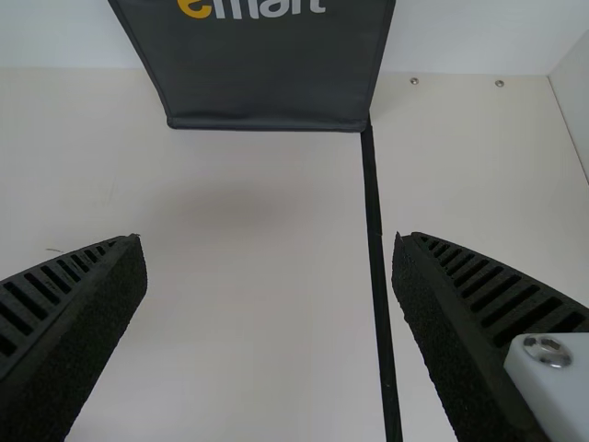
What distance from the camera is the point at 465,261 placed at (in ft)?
0.313

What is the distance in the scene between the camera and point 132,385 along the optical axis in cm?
38.8

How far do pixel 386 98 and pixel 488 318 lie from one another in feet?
1.778

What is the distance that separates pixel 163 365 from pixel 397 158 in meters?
0.402

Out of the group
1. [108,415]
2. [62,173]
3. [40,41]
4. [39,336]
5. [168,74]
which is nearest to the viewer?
[39,336]

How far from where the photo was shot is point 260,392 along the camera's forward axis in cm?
38.7

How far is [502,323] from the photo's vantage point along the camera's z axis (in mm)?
75

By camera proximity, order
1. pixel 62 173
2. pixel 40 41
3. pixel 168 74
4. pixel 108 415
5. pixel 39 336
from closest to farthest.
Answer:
1. pixel 39 336
2. pixel 108 415
3. pixel 168 74
4. pixel 62 173
5. pixel 40 41

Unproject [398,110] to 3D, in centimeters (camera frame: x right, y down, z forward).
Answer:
(15.8, -16.9, 55.5)

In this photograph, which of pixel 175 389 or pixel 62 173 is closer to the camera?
pixel 175 389

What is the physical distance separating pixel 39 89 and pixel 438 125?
2.051 ft

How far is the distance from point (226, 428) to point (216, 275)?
16.6 cm

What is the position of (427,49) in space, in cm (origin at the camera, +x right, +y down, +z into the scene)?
(20.4, -26.4, 55.2)

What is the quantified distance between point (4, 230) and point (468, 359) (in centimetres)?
56.9

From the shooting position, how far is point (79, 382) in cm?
7.8

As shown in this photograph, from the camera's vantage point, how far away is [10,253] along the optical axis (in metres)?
0.450

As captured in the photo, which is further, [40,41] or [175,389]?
[40,41]

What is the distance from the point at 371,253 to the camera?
1.499 ft

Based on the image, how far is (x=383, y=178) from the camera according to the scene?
503 millimetres

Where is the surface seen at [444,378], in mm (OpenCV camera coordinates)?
(33, 35, 80)

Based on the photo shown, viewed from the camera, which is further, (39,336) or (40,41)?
(40,41)

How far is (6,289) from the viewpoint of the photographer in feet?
0.268
